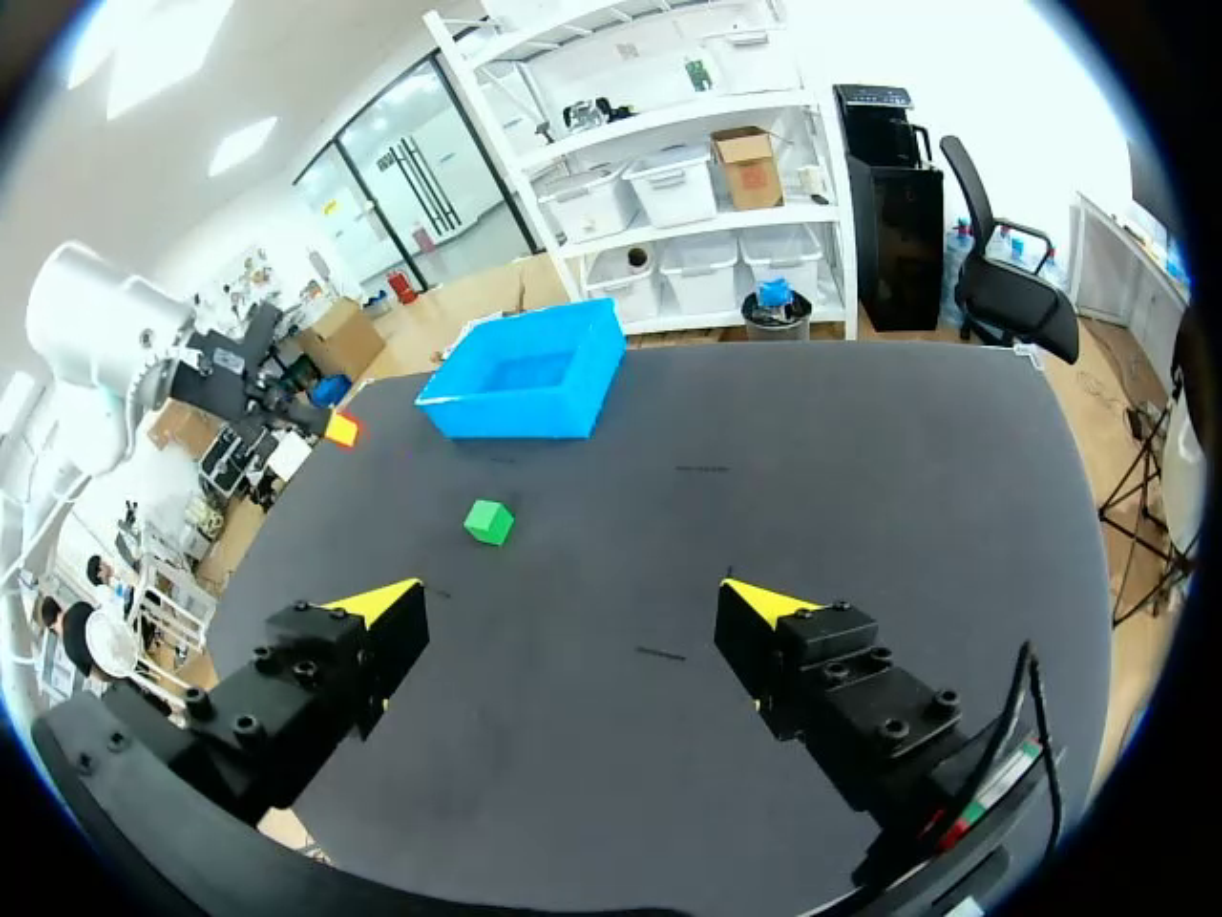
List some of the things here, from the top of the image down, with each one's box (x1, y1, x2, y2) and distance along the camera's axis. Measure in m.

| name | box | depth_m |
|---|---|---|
| cardboard box | [712, 128, 783, 210] | 0.948 |
| white storage bin | [624, 143, 718, 227] | 1.090 |
| white storage bin | [538, 166, 640, 243] | 1.251 |
| white metal shelf | [558, 201, 840, 258] | 1.031 |
| white storage bin | [741, 225, 823, 304] | 1.261 |
| white storage bin | [661, 231, 739, 313] | 1.368 |
| white storage bin | [586, 245, 661, 325] | 1.544 |
| black trash can | [741, 292, 811, 340] | 1.211 |
| blue plastic bin | [416, 298, 626, 439] | 0.532 |
| cardboard box | [294, 298, 386, 380] | 2.882 |
| green cube | [464, 501, 516, 546] | 0.352 |

